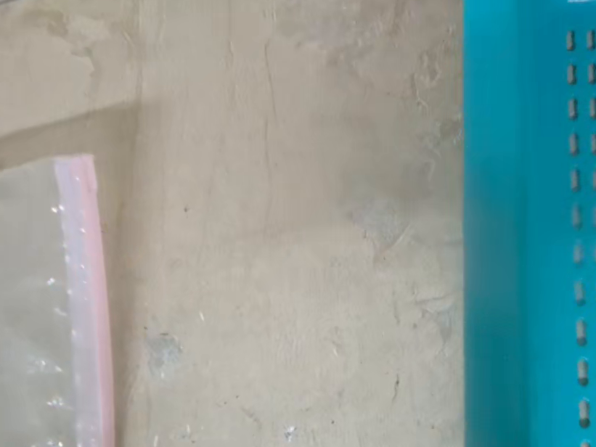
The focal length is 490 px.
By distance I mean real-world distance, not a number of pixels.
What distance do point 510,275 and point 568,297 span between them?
0.340 feet

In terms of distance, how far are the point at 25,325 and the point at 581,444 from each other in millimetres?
245

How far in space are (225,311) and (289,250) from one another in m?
0.037

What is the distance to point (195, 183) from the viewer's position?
0.244 metres

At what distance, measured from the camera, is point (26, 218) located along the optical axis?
0.854 feet

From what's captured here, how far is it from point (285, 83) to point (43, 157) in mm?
119

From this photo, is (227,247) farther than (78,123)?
No

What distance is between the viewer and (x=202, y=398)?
22.2cm

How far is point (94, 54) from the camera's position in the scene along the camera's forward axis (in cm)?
27.4

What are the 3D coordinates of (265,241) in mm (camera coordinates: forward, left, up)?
(228, 12, -8)

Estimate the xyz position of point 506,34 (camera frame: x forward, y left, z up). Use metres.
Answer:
(0.110, -0.049, 0.042)

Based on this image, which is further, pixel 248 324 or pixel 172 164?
pixel 172 164

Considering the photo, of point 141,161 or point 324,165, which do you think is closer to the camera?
point 324,165

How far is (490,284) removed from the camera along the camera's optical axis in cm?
9.9

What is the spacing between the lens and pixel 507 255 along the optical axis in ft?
0.325

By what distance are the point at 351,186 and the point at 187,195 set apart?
7.6cm

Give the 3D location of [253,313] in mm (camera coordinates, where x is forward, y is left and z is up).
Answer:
(223, 17, -37)

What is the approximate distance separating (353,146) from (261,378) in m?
0.103

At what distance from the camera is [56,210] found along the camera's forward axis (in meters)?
0.257

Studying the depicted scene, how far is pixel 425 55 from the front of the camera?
0.737ft

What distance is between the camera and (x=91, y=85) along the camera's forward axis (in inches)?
10.65
